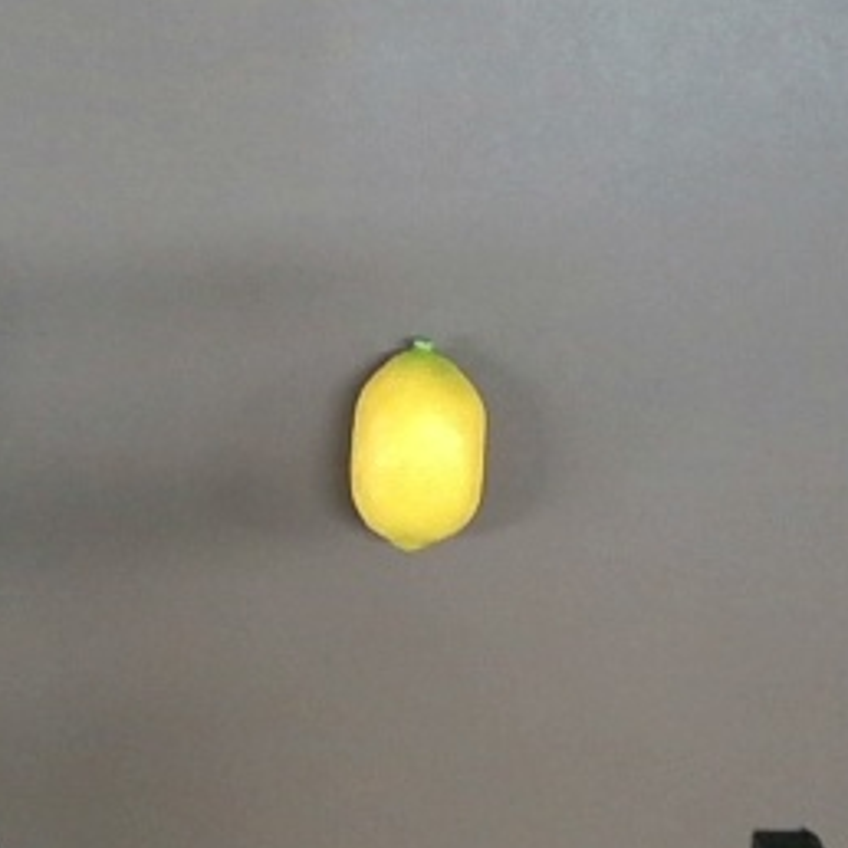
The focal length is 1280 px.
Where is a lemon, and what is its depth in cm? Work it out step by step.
Location: (415, 468)
Edge pixels: (419, 340), (419, 547)
Size in the image = 547 - 340 = 207 px
Actual size ≈ 9.2 cm
Distance from the camera = focal length * actual size / size in the image = 1280 * 9.2 / 207 = 56.9 cm
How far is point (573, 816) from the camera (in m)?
0.652
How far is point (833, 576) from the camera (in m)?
0.624
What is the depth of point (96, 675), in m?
0.634
